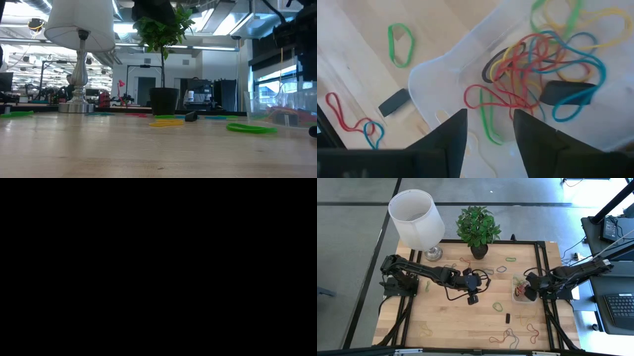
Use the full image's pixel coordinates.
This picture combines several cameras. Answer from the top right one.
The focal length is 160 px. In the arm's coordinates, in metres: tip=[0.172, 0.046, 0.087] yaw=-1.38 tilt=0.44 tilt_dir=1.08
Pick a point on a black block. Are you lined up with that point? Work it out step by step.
Black block: at (564, 94)
Where the gripper would land: (510, 98)
Offset right in the image ≈ 0.056 m
Offset up in the image ≈ 0.010 m
Image right, in the arm's axes = (cos(yaw), sin(yaw)) = (cos(-1.38), sin(-1.38)) = (0.190, -0.982)
Image up, in the arm's axes = (-sin(yaw), cos(yaw)) = (0.982, 0.190)
Move = offset right * image right + offset up * image up = 0.056 * (0.190, -0.982) + 0.010 * (0.982, 0.190) = (0.020, -0.053) m
New position = tip + move = (0.172, 0.046) + (0.020, -0.053) = (0.192, -0.007) m
Distance to move = sqrt(0.020^2 + (-0.053)^2) = 0.057 m
Lined up (within 0.02 m)? 0.057 >= 0.02, so no
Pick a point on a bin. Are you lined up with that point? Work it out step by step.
Bin: at (436, 79)
Where the gripper would land: (510, 98)
Offset right in the image ≈ -0.106 m
Offset up in the image ≈ 0.019 m
Image right, in the arm's axes = (cos(yaw), sin(yaw)) = (cos(-1.38), sin(-1.38)) = (0.190, -0.982)
Image up, in the arm's axes = (-sin(yaw), cos(yaw)) = (0.982, 0.190)
Move = offset right * image right + offset up * image up = -0.106 * (0.190, -0.982) + 0.019 * (0.982, 0.190) = (-0.001, 0.108) m
New position = tip + move = (0.172, 0.046) + (-0.001, 0.108) = (0.171, 0.154) m
Distance to move = sqrt((-0.001)^2 + 0.108^2) = 0.108 m
Lined up (within 0.02 m)? 0.108 >= 0.02, so no
